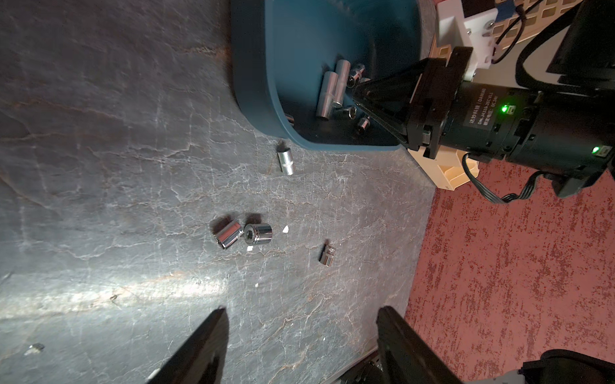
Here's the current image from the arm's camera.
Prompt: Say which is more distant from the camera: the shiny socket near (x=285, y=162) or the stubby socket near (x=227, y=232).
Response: shiny socket

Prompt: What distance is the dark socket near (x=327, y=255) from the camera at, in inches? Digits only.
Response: 12.2

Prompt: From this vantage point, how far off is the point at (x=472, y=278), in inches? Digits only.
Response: 26.4

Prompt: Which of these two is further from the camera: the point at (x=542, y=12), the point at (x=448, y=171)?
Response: point at (x=448, y=171)

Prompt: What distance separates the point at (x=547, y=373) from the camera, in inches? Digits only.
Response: 10.1

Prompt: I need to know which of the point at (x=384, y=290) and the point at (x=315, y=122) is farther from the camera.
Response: point at (x=384, y=290)

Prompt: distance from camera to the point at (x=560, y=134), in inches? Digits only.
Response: 6.7

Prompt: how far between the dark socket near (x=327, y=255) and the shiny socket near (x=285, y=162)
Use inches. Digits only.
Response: 5.8

